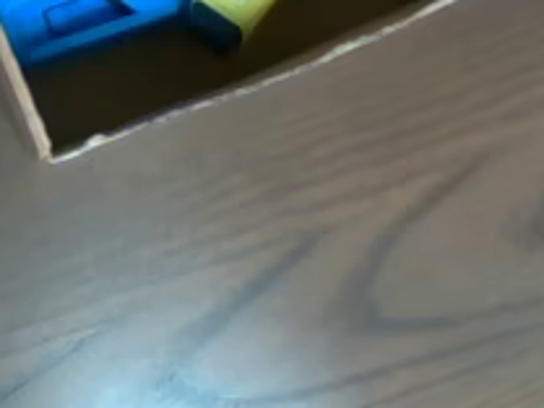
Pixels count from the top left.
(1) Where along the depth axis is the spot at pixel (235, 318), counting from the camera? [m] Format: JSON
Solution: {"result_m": 0.396}
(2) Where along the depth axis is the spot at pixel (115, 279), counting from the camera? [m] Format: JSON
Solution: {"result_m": 0.378}
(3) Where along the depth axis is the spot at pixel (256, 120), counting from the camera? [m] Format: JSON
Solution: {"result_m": 0.395}
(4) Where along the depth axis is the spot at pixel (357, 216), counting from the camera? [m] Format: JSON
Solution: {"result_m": 0.413}
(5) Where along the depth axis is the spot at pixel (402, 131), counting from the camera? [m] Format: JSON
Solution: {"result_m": 0.417}
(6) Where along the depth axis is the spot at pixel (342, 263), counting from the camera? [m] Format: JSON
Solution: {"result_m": 0.411}
